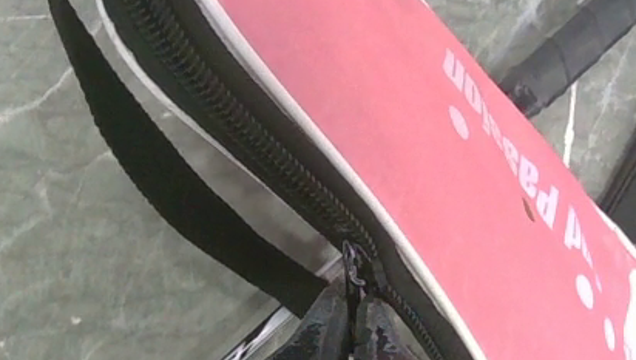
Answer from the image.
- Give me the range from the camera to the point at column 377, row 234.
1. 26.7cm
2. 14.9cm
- 2.
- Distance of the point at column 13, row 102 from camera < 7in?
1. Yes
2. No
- 2.
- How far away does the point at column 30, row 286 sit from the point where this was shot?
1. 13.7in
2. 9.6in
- 2.
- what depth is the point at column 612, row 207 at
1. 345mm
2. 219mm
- 1.
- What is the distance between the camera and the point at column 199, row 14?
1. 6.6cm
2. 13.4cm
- 2.
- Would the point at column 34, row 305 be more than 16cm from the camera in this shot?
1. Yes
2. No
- 1.
